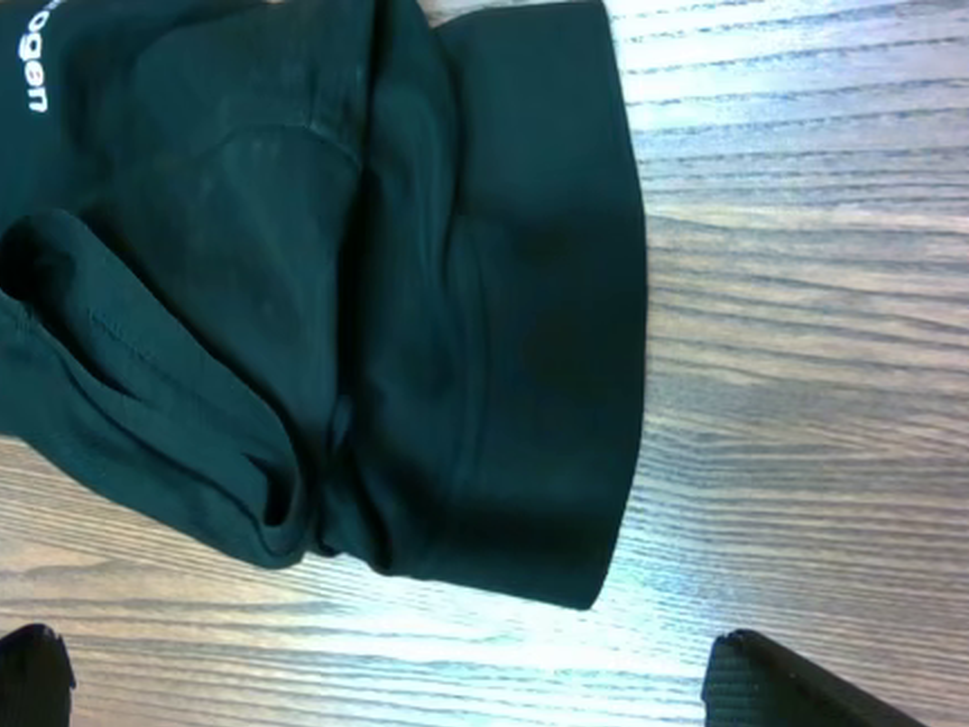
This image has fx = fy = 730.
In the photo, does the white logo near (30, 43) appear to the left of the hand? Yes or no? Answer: Yes
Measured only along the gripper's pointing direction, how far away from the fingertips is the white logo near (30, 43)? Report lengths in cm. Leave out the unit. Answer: 20.0
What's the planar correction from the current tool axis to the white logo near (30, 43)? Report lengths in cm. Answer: left by 12.2; up by 8.0
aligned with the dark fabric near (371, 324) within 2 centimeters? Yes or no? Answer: Yes
